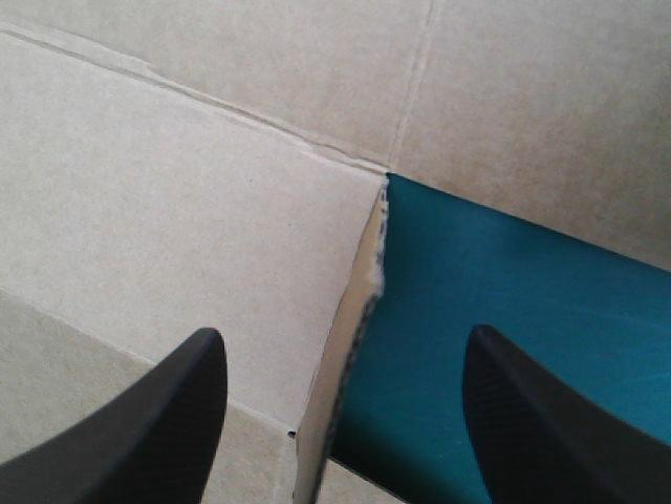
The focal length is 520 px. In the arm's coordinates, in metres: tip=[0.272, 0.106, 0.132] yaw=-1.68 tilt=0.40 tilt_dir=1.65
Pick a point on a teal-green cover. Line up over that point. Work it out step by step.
Teal-green cover: at (585, 309)
Where the gripper would land: (403, 261)
Gap right in the image ≈ 0.055 m
Gap up in the image ≈ -0.004 m
Image right, in the arm's axes = (cos(yaw), sin(yaw)) = (cos(-1.68), sin(-1.68)) = (-0.109, -0.994)
Image up, in the arm's axes = (-sin(yaw), cos(yaw)) = (0.994, -0.109)
Move = gap right × image right + gap up × image up = 0.055 × (-0.109, -0.994) + (-0.004) × (0.994, -0.109) = (-0.010, -0.054) m
Target = tip + move = (0.272, 0.106) + (-0.010, -0.054) = (0.262, 0.052) m
Length of the move = √((-0.010)² + (-0.054)²) = 0.055 m
Lined up before moving (within 0.02 m)? 0.055 ≥ 0.02, so no
